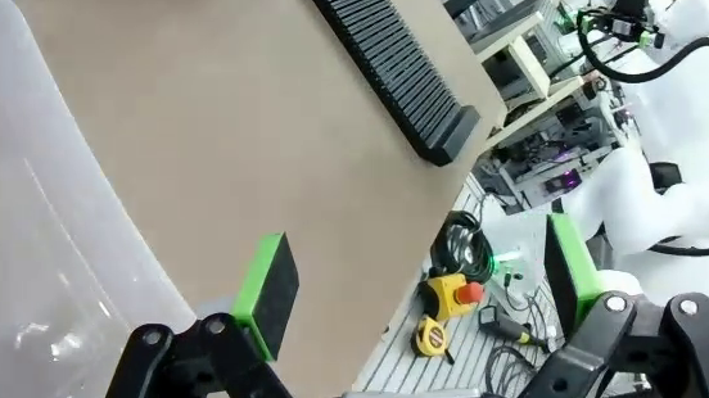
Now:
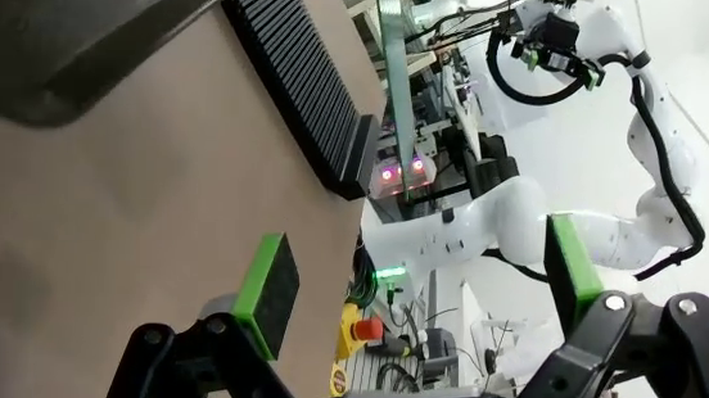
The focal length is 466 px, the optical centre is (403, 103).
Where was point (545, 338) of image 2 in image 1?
hidden
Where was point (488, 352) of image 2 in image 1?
hidden
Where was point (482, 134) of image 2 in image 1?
[649, 160]
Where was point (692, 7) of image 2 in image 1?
out of view
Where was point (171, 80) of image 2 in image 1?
[280, 59]
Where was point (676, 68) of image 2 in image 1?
out of view
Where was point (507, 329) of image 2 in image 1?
hidden
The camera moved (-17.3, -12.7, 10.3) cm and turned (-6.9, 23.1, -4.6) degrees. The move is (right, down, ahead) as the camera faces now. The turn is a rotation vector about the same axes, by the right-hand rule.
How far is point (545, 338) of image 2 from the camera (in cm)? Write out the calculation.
In image 1: hidden, so can't triangulate
Depth ≈ 114.9 cm
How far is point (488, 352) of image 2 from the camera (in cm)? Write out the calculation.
In image 1: hidden, so can't triangulate
Depth ≈ 121.3 cm
